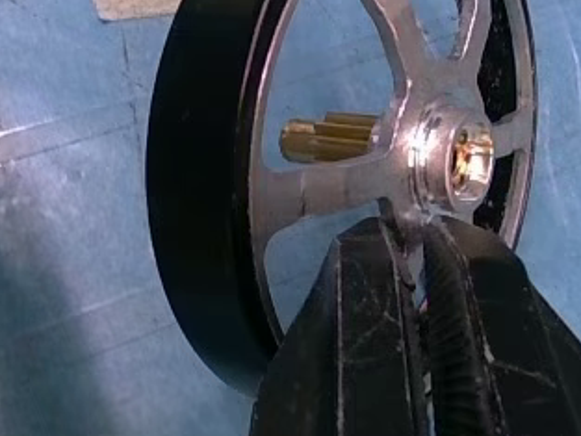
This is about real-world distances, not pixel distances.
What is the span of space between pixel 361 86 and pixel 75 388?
0.277ft

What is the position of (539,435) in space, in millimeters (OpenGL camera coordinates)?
(21, -18, -62)

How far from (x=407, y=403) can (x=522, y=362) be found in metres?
0.012

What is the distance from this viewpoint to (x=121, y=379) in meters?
0.130

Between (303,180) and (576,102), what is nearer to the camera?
(303,180)

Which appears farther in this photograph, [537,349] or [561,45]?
[561,45]

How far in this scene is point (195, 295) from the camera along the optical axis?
0.097 metres

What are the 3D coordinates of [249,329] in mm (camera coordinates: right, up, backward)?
(-5, -14, -94)

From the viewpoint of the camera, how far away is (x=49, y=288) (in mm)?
133

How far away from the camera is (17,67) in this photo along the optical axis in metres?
0.147

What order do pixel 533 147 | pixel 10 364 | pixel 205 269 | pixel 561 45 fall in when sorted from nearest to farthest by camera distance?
pixel 205 269, pixel 10 364, pixel 533 147, pixel 561 45

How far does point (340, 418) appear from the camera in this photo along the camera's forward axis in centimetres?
6.5

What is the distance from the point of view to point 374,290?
8.0cm

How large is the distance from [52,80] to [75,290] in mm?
44

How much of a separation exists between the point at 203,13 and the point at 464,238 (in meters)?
0.044

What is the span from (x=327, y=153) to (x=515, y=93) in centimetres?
4.4

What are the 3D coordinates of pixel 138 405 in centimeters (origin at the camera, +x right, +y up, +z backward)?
(-2.6, -3.2, -12.9)

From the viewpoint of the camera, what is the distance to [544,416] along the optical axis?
0.063 meters

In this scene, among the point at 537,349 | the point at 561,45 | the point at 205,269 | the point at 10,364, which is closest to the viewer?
the point at 537,349

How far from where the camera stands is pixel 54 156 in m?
0.142

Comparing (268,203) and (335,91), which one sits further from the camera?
(335,91)

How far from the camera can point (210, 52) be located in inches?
3.60

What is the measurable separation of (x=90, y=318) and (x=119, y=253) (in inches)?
0.51
